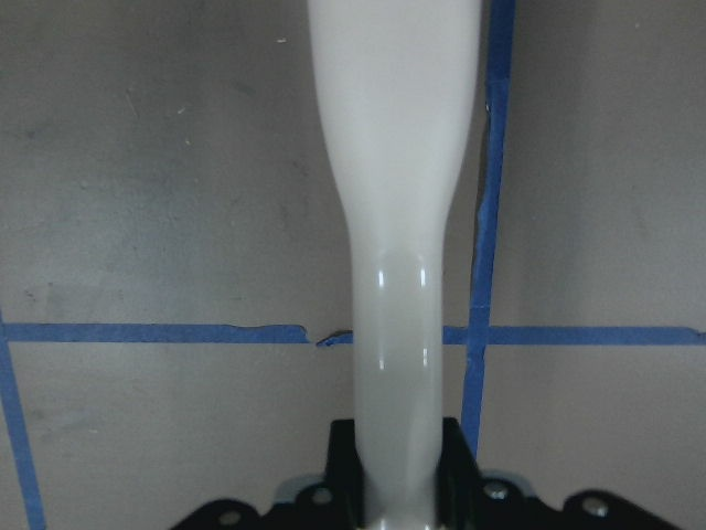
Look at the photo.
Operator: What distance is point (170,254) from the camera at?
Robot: 240 millimeters.
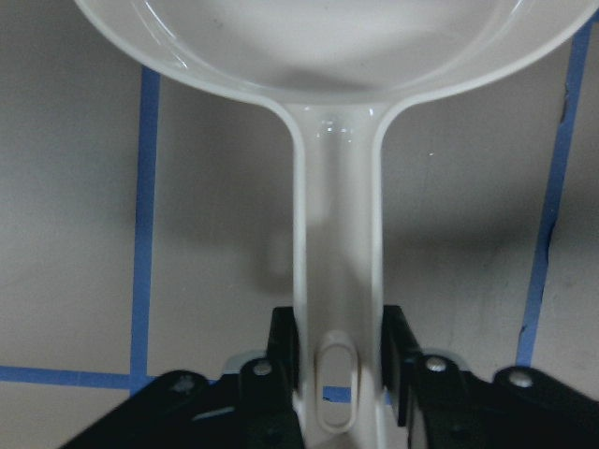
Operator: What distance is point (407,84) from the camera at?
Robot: 201 millimeters.
